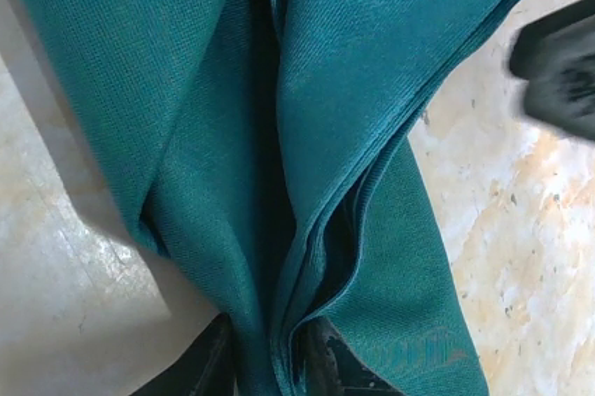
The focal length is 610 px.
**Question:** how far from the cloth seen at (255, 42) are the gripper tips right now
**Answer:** 2.7 inches.

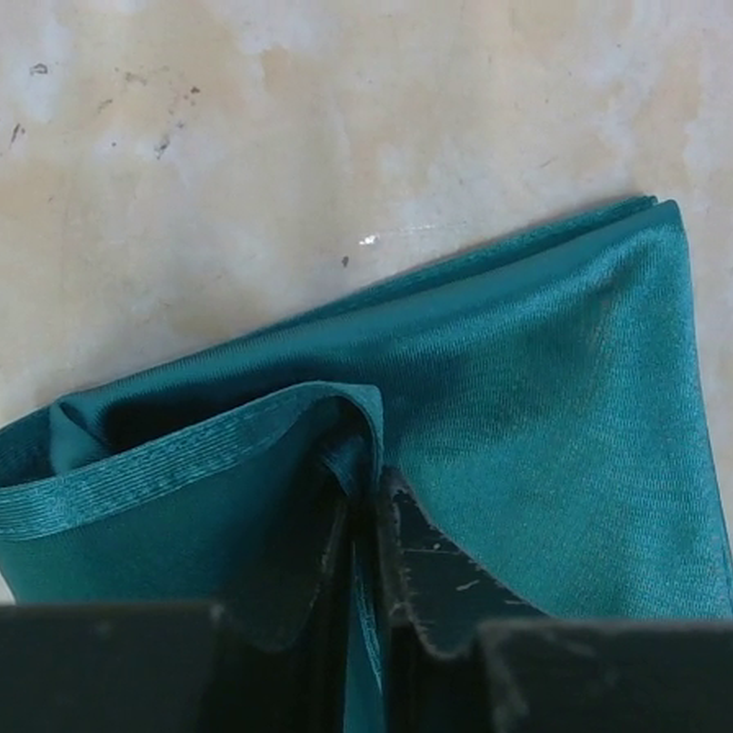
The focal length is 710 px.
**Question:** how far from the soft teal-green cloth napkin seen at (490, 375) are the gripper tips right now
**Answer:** 1.4 inches.

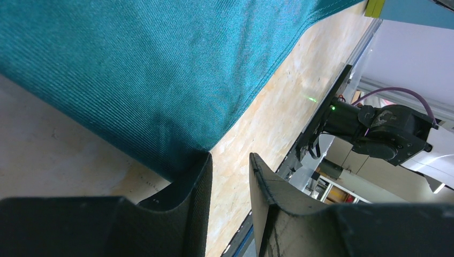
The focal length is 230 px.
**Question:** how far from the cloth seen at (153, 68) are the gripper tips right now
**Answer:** 3.3 inches.

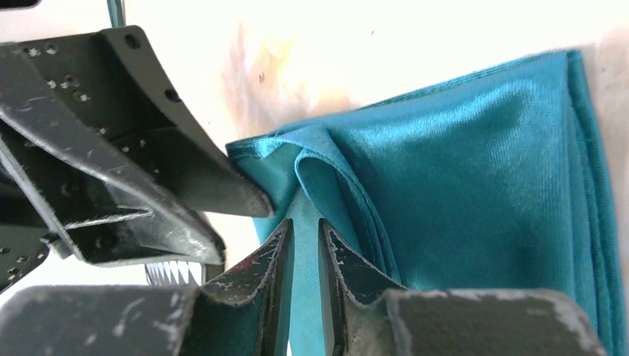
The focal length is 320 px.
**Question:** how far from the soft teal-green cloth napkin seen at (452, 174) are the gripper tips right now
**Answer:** 2.8 inches.

